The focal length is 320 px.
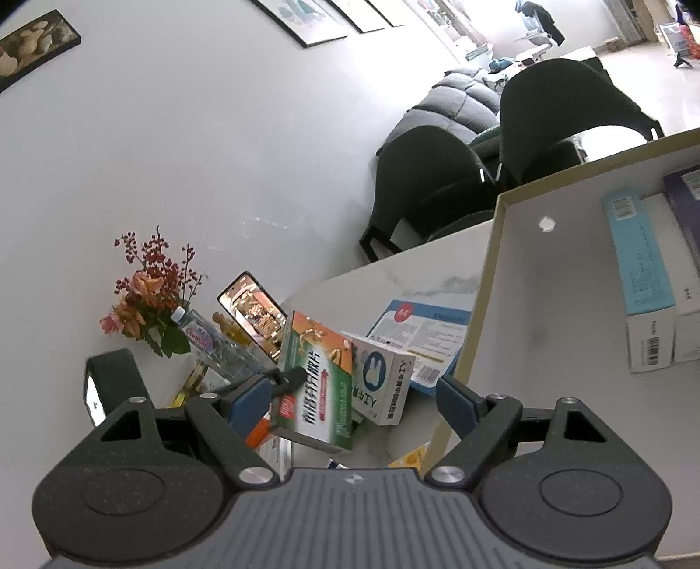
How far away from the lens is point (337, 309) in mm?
644

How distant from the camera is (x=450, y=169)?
3.360ft

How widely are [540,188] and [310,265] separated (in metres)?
0.834

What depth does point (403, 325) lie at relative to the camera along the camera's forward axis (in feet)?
1.385

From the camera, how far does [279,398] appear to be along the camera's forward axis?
0.692ft

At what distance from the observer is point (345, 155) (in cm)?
123.3

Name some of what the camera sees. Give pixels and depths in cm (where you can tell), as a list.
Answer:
- medicine box [317,381]
- open cardboard box [516,272]: 27.5 cm
- flat blue-and-white carton [420,328]: 39.3 cm
- blue rabbit [385,385]: 32.5 cm

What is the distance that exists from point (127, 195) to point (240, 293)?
507 millimetres

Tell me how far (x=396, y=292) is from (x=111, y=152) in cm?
82.3

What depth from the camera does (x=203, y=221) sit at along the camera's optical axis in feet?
2.653

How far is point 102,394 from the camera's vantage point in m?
0.135

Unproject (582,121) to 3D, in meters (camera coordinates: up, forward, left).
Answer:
(0.531, 0.669, -0.666)

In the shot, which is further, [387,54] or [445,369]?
[387,54]

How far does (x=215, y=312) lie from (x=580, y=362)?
0.747 meters

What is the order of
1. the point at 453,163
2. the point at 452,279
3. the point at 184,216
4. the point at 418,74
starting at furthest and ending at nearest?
the point at 418,74 > the point at 453,163 > the point at 184,216 > the point at 452,279

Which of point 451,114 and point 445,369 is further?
point 451,114

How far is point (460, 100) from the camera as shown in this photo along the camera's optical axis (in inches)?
67.73

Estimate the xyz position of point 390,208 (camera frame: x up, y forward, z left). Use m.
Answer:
(0.358, 1.193, -0.137)
